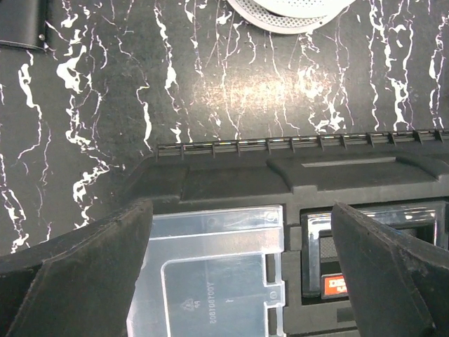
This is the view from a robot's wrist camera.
(1) Report the distance the card holder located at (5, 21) lies ahead of the fingertips along the gripper's heading. No need to be exact. Tell me briefly.
Solution: 11 inches more.
(2) do i go right to grab the card holder? Return a boolean.
Solution: False
